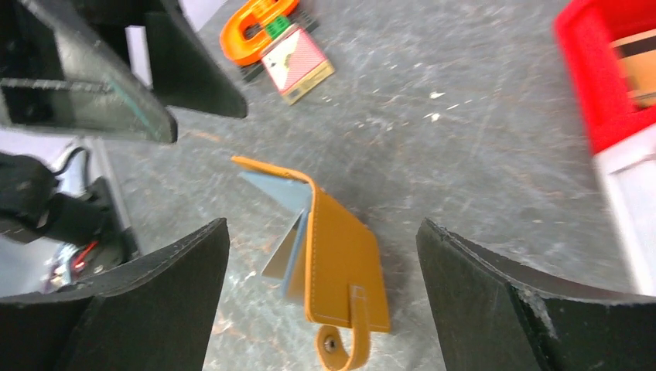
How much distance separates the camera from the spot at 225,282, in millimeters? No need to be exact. 329 mm
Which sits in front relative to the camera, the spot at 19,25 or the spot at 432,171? The spot at 19,25
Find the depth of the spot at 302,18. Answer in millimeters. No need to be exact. 455 mm
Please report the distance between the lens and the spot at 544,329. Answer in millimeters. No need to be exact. 63 mm
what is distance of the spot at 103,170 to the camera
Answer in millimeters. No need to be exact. 546 mm
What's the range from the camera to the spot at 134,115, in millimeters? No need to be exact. 157 mm
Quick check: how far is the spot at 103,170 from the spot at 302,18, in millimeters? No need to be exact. 402 mm
